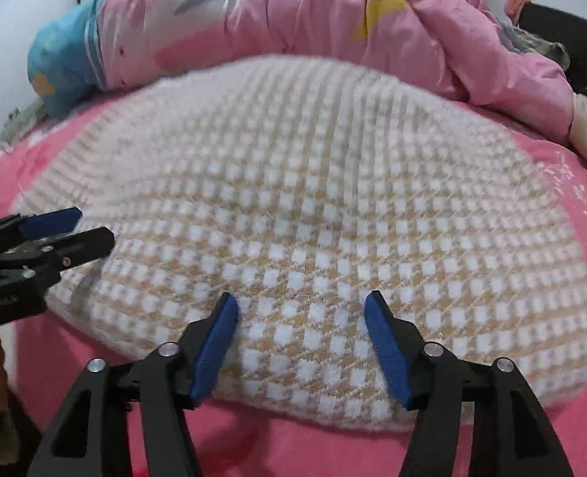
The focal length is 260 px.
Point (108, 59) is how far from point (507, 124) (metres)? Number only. 0.815
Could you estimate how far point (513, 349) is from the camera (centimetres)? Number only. 8.2
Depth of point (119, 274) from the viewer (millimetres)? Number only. 119
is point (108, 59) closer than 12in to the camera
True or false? false
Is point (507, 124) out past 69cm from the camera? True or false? false
